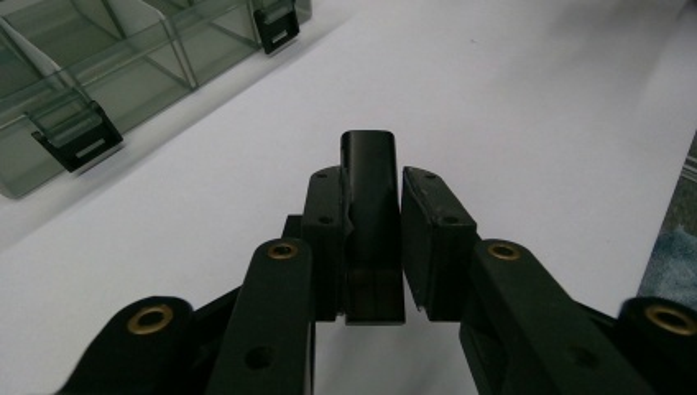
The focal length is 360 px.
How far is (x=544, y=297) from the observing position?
6.1 centimetres

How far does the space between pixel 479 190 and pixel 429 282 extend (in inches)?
3.45

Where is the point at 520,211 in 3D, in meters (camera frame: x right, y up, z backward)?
(0.072, -0.006, -0.149)

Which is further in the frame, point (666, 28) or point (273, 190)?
point (666, 28)

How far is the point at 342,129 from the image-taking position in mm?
178

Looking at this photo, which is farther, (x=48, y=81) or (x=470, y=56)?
(x=470, y=56)

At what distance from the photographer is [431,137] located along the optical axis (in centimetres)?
17.4

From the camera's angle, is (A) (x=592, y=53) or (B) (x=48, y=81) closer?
(B) (x=48, y=81)

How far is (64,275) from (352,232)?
11.8 cm

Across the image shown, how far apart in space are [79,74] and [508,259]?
171 millimetres

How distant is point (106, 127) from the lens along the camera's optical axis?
6.32 inches

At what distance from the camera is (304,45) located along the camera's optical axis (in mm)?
220

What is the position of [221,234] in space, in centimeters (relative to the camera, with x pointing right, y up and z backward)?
(-5.2, -1.5, -14.4)

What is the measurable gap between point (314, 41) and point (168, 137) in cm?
10.6

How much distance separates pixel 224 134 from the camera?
176 mm

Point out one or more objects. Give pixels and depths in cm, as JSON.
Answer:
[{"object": "black block", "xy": [372, 223], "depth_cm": 9.4}]

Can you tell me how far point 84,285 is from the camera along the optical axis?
13.2 centimetres

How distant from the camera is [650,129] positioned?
0.177 metres
